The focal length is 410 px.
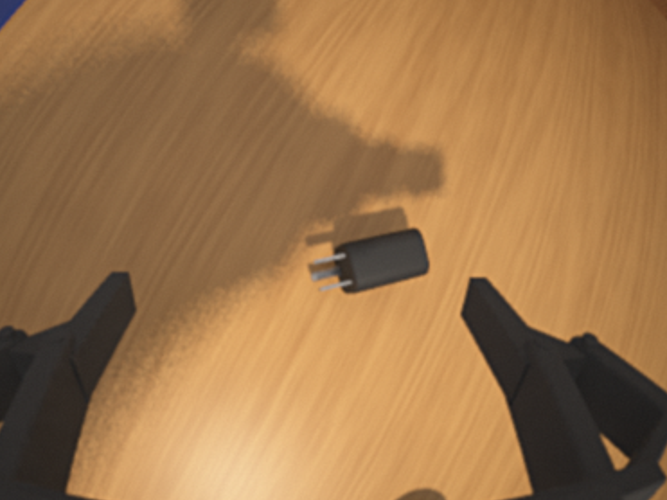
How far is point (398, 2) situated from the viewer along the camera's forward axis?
24.7 cm

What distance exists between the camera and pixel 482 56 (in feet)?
0.85

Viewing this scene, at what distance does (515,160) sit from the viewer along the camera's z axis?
25.2cm

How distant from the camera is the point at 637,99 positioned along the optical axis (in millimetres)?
313

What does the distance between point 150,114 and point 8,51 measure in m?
0.12

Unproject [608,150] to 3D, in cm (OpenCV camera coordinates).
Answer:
(23.1, -8.4, 28.5)

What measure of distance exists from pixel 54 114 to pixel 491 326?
0.754ft

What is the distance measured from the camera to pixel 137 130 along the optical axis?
0.19 meters

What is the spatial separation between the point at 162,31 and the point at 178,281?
0.481 ft

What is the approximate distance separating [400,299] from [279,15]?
183 millimetres

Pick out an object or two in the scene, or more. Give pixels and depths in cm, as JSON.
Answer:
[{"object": "plug", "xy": [376, 261], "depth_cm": 18.7}]

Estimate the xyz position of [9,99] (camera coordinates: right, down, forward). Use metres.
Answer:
(-0.184, -0.089, 0.174)

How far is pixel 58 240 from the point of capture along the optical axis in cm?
17.5

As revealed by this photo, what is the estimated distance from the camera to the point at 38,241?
0.17 metres

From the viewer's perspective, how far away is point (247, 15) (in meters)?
0.22
